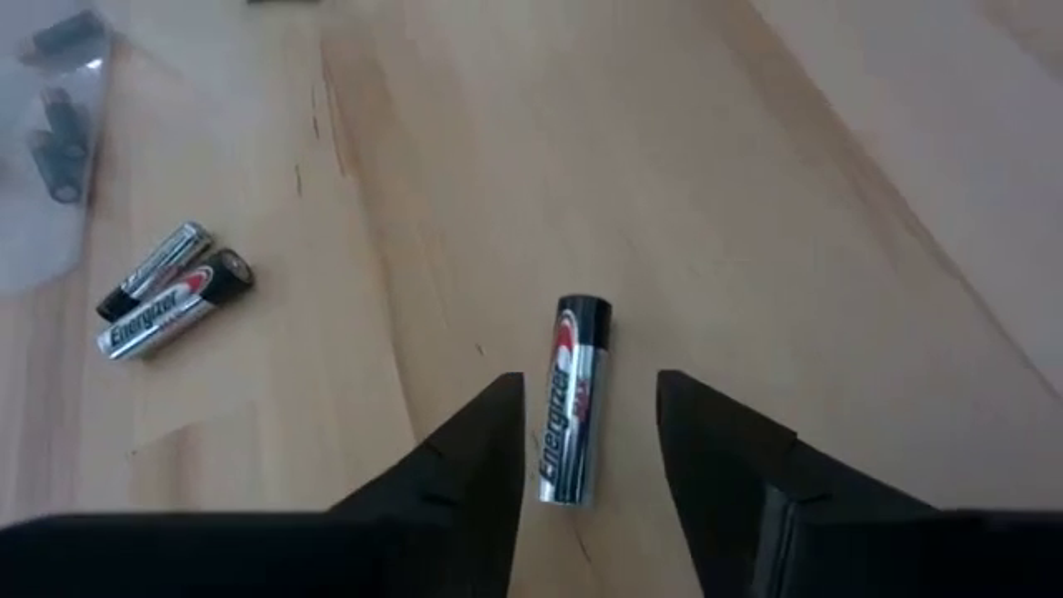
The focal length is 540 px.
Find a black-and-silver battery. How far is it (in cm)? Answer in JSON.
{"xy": [585, 313], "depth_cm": 13.4}
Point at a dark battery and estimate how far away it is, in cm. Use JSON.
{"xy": [60, 171], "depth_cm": 21.8}
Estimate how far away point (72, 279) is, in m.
0.202
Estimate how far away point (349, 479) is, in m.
0.145
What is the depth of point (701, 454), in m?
0.082
